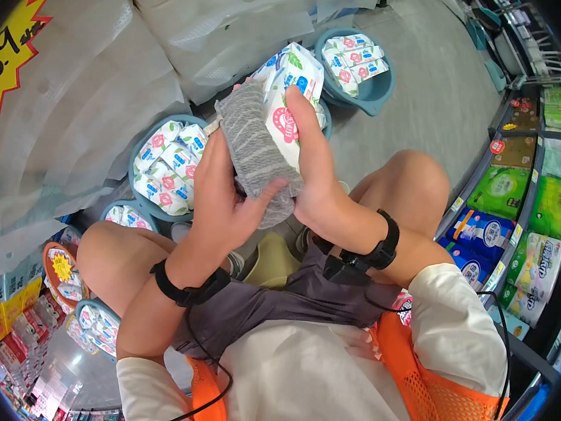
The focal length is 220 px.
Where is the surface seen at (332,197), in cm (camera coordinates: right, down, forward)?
(4.8, -1.2, 19.7)

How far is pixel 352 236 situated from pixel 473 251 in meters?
0.77

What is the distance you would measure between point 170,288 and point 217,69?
0.40m

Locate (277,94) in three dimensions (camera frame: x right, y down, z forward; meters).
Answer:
(-0.002, -0.106, 0.176)

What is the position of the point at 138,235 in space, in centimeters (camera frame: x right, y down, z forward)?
(-23.3, 4.2, 29.7)

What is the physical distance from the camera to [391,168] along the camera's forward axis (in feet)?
1.06

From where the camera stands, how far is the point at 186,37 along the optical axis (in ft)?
0.67

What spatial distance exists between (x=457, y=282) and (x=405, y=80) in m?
0.94

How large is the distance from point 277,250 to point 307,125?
512 mm

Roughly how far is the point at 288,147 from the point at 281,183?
3.1cm

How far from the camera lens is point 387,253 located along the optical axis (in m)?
0.23

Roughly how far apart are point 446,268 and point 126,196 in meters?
0.89

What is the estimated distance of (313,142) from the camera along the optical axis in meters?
0.18

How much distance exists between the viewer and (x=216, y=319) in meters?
0.36

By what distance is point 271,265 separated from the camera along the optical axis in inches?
23.80

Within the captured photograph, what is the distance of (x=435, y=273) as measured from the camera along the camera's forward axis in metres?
0.22

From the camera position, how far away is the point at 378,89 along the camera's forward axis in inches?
23.15

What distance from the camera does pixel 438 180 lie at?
0.27 m
